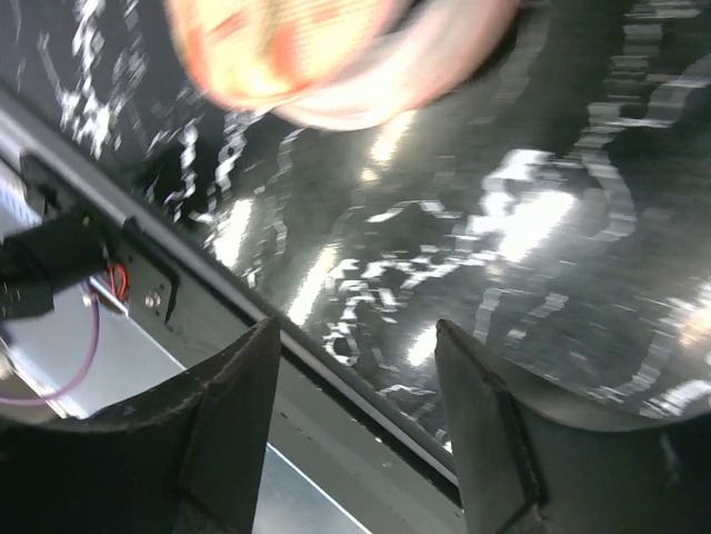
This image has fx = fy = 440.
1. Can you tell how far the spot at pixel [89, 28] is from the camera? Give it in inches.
That's 11.7 in.
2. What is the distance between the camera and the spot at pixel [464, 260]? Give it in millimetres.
Close to 239 mm.
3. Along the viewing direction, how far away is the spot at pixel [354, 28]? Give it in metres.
0.163 m from the camera.
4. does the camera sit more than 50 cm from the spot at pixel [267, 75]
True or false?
False
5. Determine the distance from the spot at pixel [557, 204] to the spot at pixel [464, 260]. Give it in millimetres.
Around 57 mm.
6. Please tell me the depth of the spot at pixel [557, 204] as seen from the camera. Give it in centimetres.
Somewhere near 20.2 cm.
